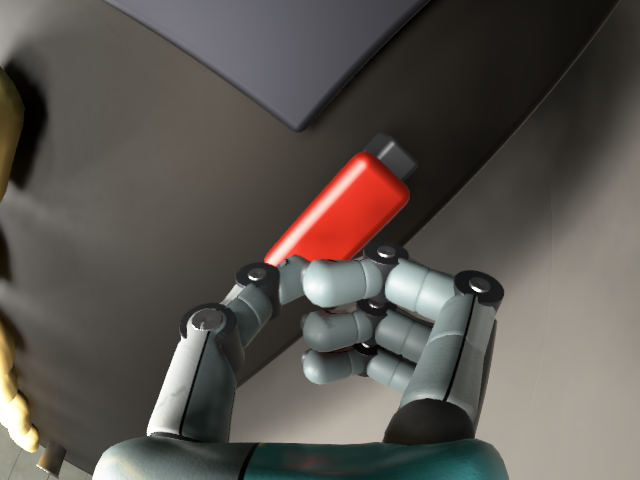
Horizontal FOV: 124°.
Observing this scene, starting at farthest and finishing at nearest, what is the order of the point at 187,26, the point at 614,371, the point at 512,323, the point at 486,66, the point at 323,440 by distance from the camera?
1. the point at 323,440
2. the point at 512,323
3. the point at 614,371
4. the point at 486,66
5. the point at 187,26

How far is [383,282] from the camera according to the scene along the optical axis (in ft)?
0.268

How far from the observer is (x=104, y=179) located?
0.184 meters

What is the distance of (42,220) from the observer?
19.5 centimetres

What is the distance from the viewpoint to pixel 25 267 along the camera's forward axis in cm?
22.0

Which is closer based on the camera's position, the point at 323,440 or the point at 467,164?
the point at 467,164

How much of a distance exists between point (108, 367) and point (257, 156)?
34.6cm

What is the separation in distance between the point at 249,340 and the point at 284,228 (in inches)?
5.02

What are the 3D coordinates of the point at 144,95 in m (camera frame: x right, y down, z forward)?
(-0.119, -0.098, 0.159)

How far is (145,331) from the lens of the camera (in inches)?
10.23

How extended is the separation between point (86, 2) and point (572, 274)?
584mm

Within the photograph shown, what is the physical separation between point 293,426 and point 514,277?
0.549m

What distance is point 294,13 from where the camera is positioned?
12.8 cm

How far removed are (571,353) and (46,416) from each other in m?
1.103

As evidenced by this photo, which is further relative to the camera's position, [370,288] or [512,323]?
[512,323]

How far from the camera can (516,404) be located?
265 mm

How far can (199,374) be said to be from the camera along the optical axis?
0.208 feet

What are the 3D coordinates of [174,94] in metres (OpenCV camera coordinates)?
(-0.095, -0.095, 0.161)

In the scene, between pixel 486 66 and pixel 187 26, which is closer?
pixel 187 26

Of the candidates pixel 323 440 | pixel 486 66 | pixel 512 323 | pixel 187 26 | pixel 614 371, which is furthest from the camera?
pixel 323 440

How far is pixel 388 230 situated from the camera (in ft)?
0.701

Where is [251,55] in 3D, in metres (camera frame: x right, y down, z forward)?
(-0.038, -0.102, 0.139)

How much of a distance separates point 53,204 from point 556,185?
677 mm
